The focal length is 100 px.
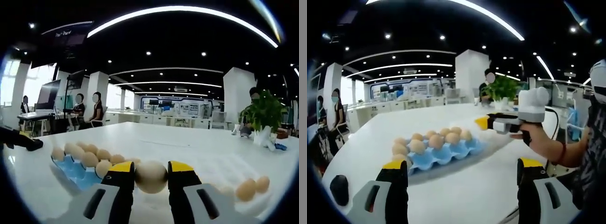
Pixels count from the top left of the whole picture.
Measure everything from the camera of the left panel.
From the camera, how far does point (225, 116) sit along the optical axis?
7.902 ft

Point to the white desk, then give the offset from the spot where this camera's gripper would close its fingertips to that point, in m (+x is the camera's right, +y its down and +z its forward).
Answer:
(187, 144), offset (0.170, 0.092, 0.333)

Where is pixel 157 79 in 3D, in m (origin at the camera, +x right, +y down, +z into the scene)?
(0.360, -2.037, 5.194)

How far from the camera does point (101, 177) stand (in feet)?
0.455

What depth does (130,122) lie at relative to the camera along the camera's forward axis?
3.660 ft

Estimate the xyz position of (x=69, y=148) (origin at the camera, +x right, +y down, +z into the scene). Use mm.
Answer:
(-224, 90, 191)

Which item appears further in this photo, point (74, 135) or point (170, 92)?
point (170, 92)

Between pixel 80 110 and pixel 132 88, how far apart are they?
406.4 cm

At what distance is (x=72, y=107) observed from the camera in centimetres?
132.5

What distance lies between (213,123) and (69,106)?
3414 millimetres

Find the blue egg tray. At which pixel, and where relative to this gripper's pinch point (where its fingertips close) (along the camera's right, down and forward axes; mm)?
(75, 172), offset (-172, 63, 7)

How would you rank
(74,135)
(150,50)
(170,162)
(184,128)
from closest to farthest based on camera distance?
(170,162) → (74,135) → (184,128) → (150,50)

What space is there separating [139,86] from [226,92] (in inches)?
182.70

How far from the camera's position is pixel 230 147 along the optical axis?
1.223ft

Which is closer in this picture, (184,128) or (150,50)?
(184,128)

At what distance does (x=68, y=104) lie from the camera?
1274mm

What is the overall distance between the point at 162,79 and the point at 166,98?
4.247 ft

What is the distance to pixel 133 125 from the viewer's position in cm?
101.4

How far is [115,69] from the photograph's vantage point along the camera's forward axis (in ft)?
13.056

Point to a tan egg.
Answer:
(151, 177)
